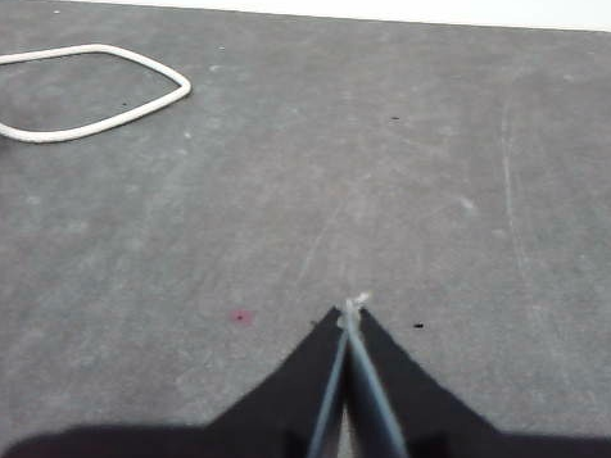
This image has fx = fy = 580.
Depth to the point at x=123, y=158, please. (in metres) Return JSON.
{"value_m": 0.410}
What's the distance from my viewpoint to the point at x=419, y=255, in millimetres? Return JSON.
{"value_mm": 331}
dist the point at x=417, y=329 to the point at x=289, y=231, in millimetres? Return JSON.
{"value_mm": 102}
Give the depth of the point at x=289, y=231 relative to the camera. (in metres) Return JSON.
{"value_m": 0.347}
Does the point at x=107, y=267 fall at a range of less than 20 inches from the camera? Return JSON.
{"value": true}
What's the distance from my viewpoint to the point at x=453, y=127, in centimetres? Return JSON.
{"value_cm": 46.4}
